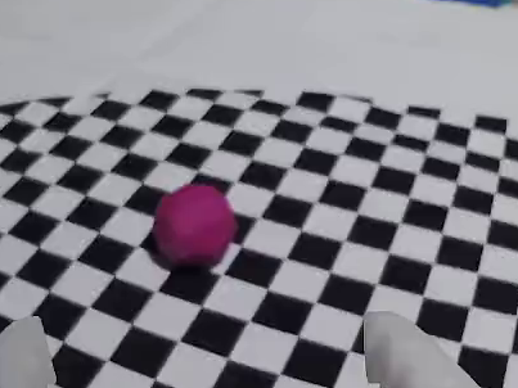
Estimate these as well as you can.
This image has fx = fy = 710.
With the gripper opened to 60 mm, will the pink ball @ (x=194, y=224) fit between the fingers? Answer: Yes.
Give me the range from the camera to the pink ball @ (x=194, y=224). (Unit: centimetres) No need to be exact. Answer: 27
